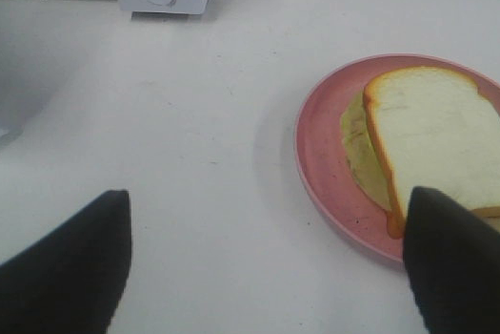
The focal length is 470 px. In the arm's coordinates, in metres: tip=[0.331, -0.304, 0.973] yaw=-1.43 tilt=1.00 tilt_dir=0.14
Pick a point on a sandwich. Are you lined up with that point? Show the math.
Sandwich: pixel (440, 140)
Where the gripper would land if lowered vertically: below the picture
Gap right in the picture ≈ 0.138 m
Gap up in the picture ≈ 0.145 m
Picture right, in the arm's axes = (cos(yaw), sin(yaw)) = (cos(-1.43), sin(-1.43)) = (0.140, -0.990)
Picture up, in the arm's axes = (-sin(yaw), cos(yaw)) = (0.990, 0.140)
Move = gap right × picture right + gap up × picture up = 0.138 × (0.140, -0.990) + 0.145 × (0.990, 0.140) = (0.163, -0.116) m
Goal = tip + move = (0.331, -0.304) + (0.163, -0.116) = (0.494, -0.420) m
Length of the move = √(0.163² + (-0.116)²) = 0.200 m
Lined up (within 0.02 m)? 0.200 ≥ 0.02, so no
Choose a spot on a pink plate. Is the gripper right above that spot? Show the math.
Pink plate: pixel (321, 147)
Where the gripper would land if lowered vertically: below the picture
Gap right in the picture ≈ 0.053 m
Gap up in the picture ≈ 0.167 m
Picture right, in the arm's axes = (cos(yaw), sin(yaw)) = (cos(-1.43), sin(-1.43)) = (0.140, -0.990)
Picture up, in the arm's axes = (-sin(yaw), cos(yaw)) = (0.990, 0.140)
Move = gap right × picture right + gap up × picture up = 0.053 × (0.140, -0.990) + 0.167 × (0.990, 0.140) = (0.173, -0.029) m
Goal = tip + move = (0.331, -0.304) + (0.173, -0.029) = (0.504, -0.333) m
Length of the move = √(0.173² + (-0.029)²) = 0.175 m
Lined up (within 0.02 m)? 0.175 ≥ 0.02, so no
